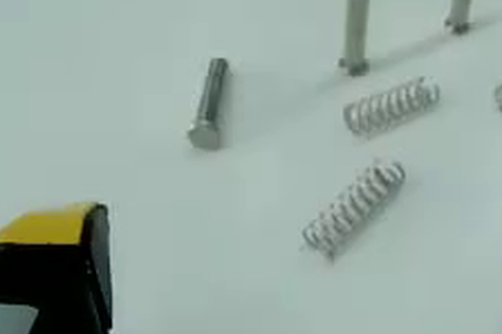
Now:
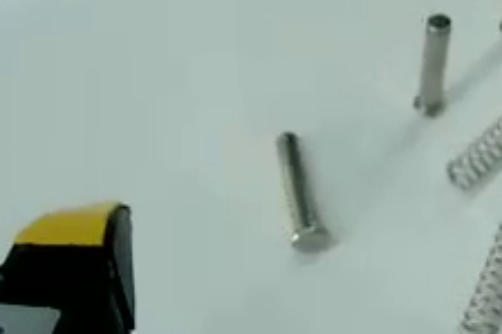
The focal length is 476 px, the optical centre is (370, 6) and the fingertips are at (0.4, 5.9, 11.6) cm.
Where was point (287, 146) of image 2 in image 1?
[218, 67]
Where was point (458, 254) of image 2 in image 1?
[329, 180]
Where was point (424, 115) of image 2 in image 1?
[347, 74]
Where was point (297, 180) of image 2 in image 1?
[215, 90]
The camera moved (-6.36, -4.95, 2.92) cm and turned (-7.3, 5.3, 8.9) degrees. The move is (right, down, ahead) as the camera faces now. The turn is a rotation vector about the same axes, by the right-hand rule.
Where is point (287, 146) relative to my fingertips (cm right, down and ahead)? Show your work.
Match in image 1: (218, 67)
Lens distortion: small
Without the rotation = (218, 67) rotated by (7.3, -5.3, -8.9) degrees = (177, 34)
Disparity in y = 34 - 146 = -112 px
Pixels from centre = 34 - 6 = 28 px
Depth = (focal length * move down - pixels from centre * move ahead) / disparity = (476 * (-4.95) - 28 * 2.92) / (-112) = (-2356.2 - 81.76) / (-112) = -2437.96 / (-112) = 21.8 cm
Right of the camera ~ -4.0 cm
Down from the camera ~ 6.7 cm
Offset = (right, down, depth) - fingertips = (-4.0, 6.7, 21.8) - (0.4, 5.9, 11.6) = (-4.4, 0.8, 10.2) cm
Is that point where the fingertips would close? no
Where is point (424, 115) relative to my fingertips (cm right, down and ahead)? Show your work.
Match in image 1: (347, 74)
Lens distortion: small
Without the rotation = (347, 74) rotated by (7.3, -5.3, -8.9) degrees = (309, 20)
Disparity in x = 309 - 424 = -115 px
Pixels from centre = 309 - 370 = -61 px
Depth = (focal length * move right - pixels from centre * move ahead) / disparity = (476 * (-6.36) - (-61) * 2.92) / (-115) = (-3027.36 - (-178.12)) / (-115) = -2849.24 / (-115) = 24.8 cm
Right of the camera = (x - centre x) * depth / focal length = (424 - 370) * 24.8 / 476 = 2.8 cm
Down from the camera = (y - centre y) * depth / focal length = (115 - 6) * 24.8 / 476 = 5.7 cm
Offset = (right, down, depth) - fingertips = (2.8, 5.7, 24.8) - (0.4, 5.9, 11.6) = (2.4, -0.2, 13.2) cm
Is that point where the fingertips would close? no
